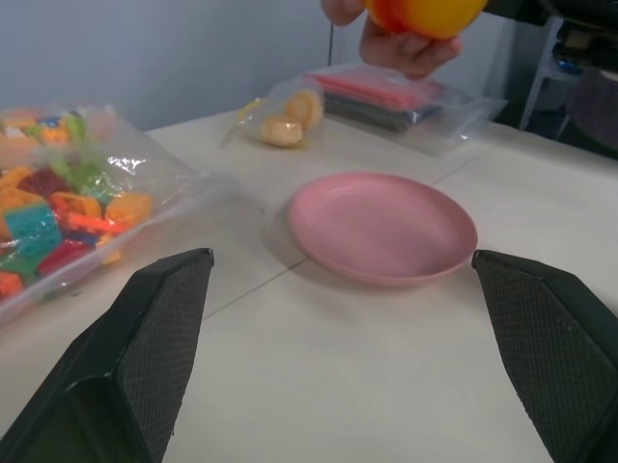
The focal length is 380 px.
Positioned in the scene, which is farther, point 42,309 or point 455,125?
point 455,125

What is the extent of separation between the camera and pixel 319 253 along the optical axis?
366mm

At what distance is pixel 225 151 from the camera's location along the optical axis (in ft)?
1.815

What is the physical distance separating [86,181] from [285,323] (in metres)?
0.239

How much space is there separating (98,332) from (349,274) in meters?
0.275

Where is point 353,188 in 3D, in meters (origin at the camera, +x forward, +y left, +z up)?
(0.465, -0.053, 0.053)

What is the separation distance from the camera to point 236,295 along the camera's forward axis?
0.325 meters

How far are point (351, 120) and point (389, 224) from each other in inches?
13.02

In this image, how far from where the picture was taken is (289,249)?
378 mm

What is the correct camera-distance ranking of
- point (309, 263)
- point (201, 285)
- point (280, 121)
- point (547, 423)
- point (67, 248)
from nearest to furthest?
point (547, 423), point (201, 285), point (67, 248), point (309, 263), point (280, 121)

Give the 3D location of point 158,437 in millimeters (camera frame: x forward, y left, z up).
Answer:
(66, 26, -36)

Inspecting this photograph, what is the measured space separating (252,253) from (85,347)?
31.2 centimetres

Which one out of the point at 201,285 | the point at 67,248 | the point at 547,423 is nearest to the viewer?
the point at 547,423

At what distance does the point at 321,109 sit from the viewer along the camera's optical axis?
2.017ft

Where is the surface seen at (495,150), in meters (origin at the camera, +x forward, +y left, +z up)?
(0.624, -0.305, 0.133)

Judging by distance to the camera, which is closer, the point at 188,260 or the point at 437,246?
the point at 188,260

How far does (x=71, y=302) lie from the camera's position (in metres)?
0.302

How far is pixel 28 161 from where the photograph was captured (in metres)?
0.363

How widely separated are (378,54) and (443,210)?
22.5 centimetres

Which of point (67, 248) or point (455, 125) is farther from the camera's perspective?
point (455, 125)

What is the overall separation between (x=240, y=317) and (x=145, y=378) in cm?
24.8

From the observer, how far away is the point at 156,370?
6.7cm

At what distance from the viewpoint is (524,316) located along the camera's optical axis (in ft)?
0.261
